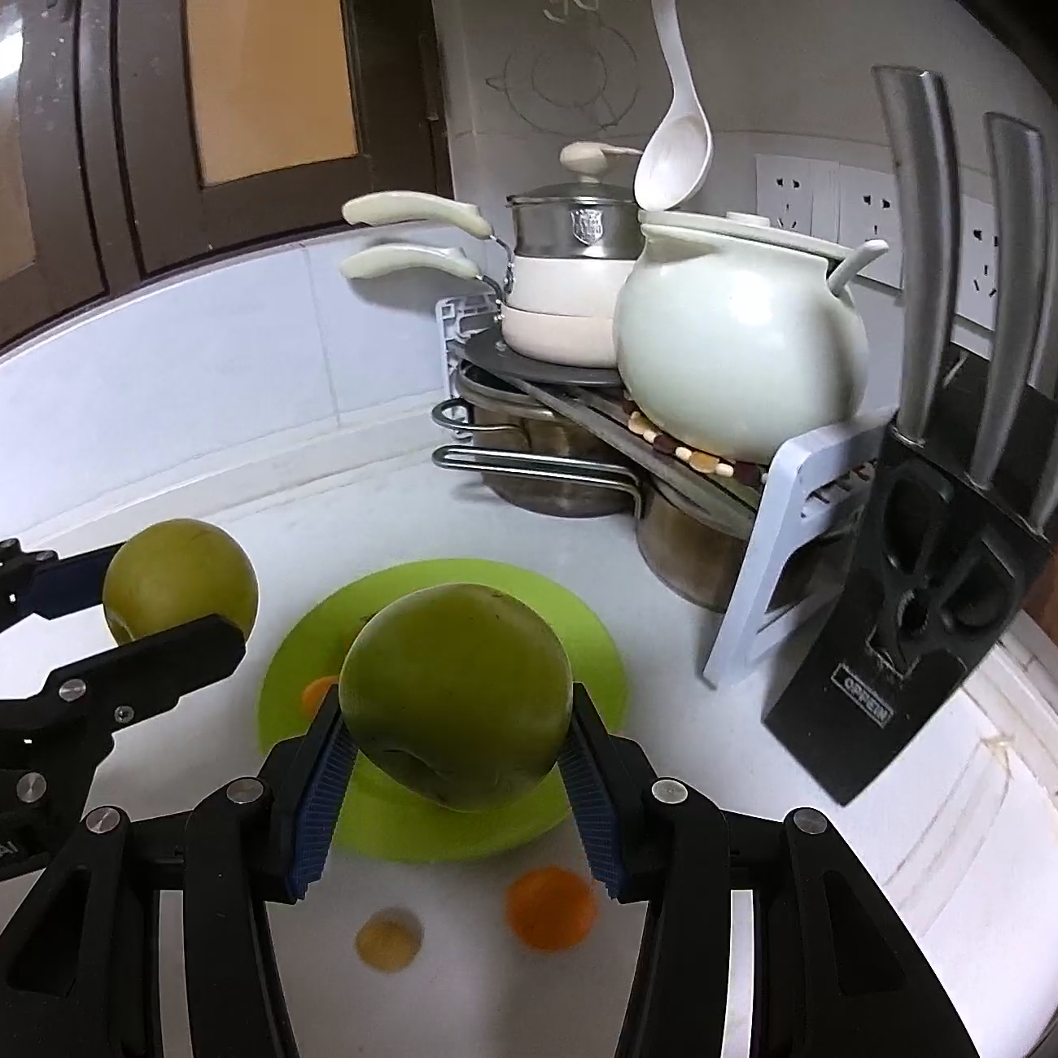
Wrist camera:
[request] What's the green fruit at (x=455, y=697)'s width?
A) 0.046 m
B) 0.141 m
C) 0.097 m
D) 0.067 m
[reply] A)
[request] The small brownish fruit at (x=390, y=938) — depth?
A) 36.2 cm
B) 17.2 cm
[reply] B)
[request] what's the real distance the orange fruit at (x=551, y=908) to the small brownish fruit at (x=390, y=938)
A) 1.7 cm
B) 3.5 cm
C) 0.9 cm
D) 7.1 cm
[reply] D)
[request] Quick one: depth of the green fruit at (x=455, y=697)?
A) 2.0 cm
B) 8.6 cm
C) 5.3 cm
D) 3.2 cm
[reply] B)
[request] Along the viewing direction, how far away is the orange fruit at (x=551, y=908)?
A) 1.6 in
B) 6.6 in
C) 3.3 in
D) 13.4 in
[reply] B)
